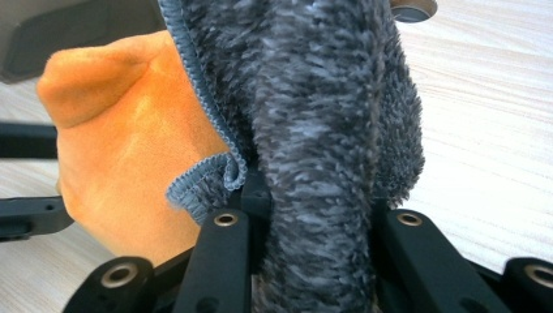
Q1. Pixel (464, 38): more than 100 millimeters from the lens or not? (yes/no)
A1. yes

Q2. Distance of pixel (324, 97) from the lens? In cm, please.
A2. Roughly 6.6 centimeters from the viewpoint.

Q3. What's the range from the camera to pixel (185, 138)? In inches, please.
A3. 4.0 inches.

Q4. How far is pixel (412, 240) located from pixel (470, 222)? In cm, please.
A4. They're about 14.3 centimeters apart.

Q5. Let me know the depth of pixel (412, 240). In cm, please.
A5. That's 6.4 centimeters.

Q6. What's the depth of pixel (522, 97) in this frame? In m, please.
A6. That's 0.210 meters.

